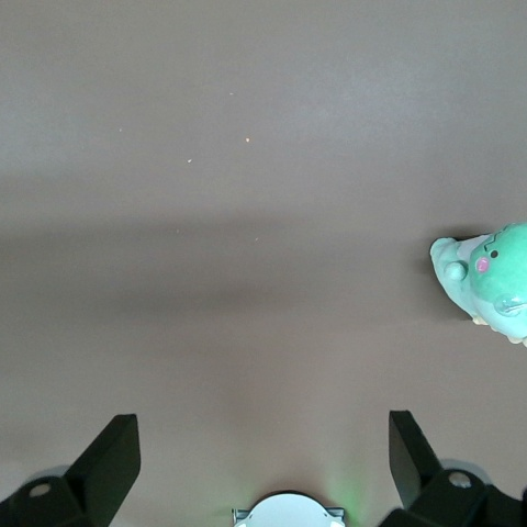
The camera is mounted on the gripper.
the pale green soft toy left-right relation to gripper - Right
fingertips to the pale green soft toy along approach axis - 26.5 cm
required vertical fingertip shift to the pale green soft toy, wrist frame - Up 1.7 cm
